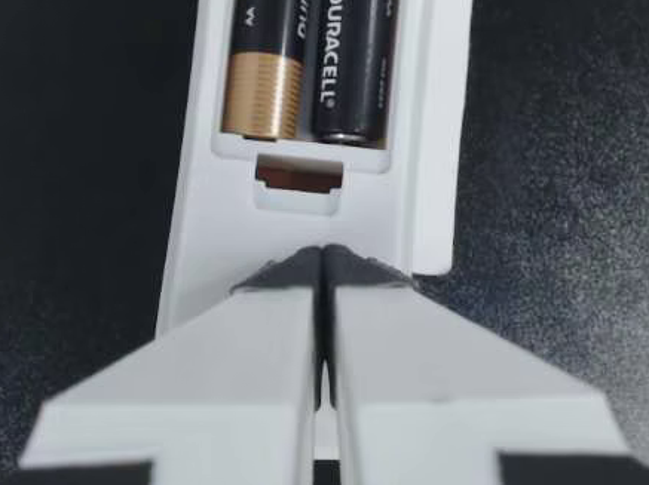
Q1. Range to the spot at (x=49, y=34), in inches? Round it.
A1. 8 inches

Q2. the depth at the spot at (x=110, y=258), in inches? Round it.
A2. 8 inches

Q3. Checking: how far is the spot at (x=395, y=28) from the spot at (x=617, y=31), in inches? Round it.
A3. 2 inches

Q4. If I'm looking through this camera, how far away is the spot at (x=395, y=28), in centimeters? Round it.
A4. 18 centimeters

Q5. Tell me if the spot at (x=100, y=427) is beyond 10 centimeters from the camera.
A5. no

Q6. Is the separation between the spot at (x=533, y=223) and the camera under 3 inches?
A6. no

